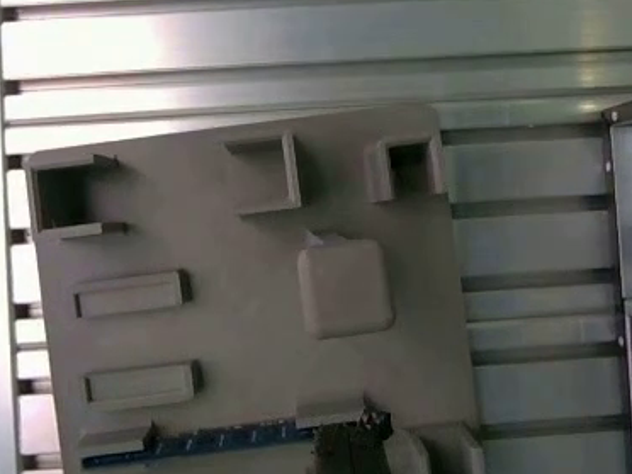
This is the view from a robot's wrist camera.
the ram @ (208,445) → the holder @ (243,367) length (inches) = 1.7
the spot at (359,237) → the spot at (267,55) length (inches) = 4.3
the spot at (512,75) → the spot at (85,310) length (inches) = 10.1
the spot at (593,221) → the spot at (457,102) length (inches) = 3.9
